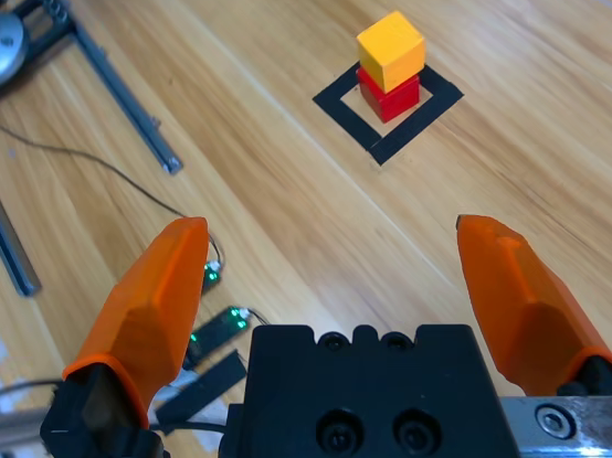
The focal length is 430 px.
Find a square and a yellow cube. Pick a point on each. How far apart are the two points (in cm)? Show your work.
Square: at (380, 147), depth ≈ 39.9 cm
Yellow cube: at (390, 48), depth ≈ 33.6 cm
Offset across the image ≈ 6.9 cm
Depth offset = 39.9 - 33.6 = 6.3 cm
Straight-line distance = √(offset across the image² + depth offset²) = √(6.9² + 6.3²) = 9.3 cm
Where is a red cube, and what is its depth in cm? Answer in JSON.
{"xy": [390, 104], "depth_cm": 38.0}
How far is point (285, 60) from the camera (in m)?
0.454
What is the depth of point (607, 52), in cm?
37.9
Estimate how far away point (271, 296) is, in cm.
37.9
